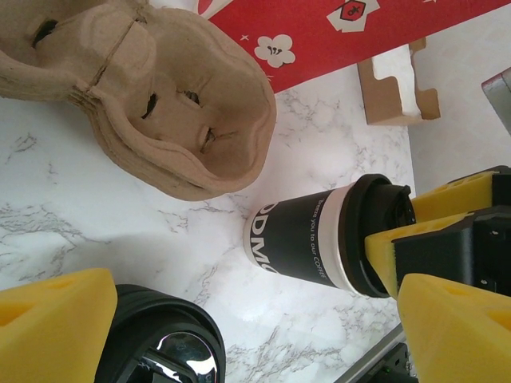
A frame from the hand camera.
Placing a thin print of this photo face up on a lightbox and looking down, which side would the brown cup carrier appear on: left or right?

Left

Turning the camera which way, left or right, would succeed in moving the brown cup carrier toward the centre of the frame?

Left

